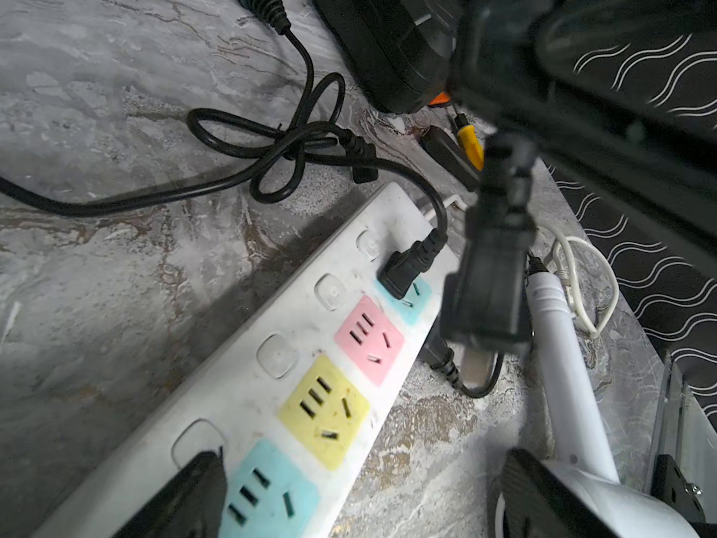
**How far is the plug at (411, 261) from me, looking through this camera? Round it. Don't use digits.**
twenty centimetres

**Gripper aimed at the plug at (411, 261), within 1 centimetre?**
no

